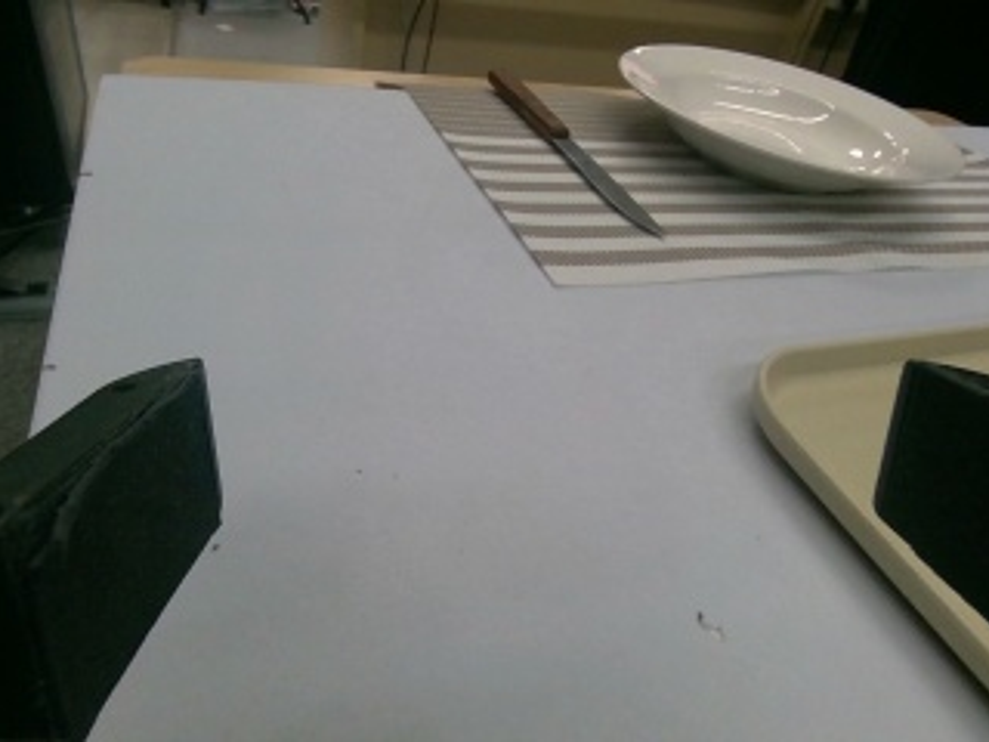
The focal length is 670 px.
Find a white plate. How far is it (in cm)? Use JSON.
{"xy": [802, 131], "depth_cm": 46.3}
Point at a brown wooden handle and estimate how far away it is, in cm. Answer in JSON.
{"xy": [511, 88], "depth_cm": 43.2}
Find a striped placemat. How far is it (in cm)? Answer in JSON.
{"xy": [984, 217], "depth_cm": 43.0}
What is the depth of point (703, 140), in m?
0.382
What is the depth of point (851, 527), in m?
0.184
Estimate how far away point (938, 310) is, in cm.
32.1
